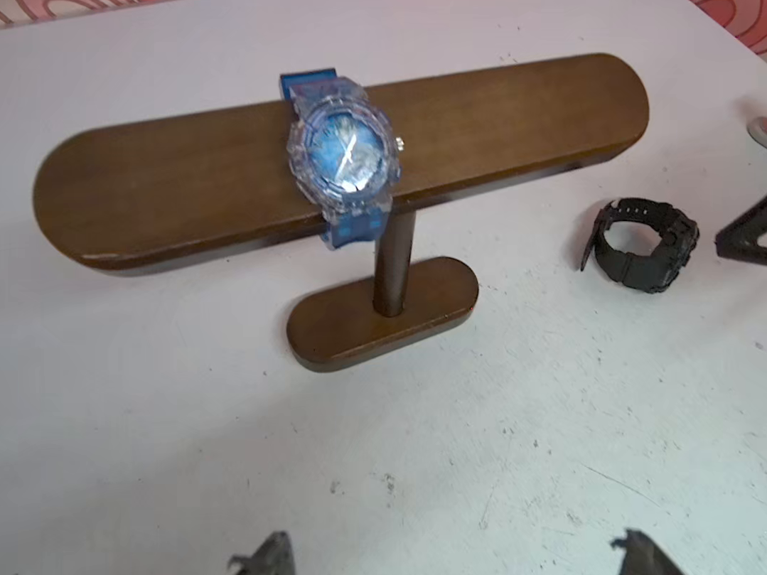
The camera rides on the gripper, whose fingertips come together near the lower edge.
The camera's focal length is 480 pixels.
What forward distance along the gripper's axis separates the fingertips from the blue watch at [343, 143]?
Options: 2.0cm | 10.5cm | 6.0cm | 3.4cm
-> 10.5cm
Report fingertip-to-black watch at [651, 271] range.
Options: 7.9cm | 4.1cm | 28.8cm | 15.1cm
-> 28.8cm
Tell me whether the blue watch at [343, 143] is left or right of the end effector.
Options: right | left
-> left
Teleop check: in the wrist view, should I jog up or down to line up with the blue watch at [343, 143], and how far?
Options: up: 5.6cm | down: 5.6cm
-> up: 5.6cm
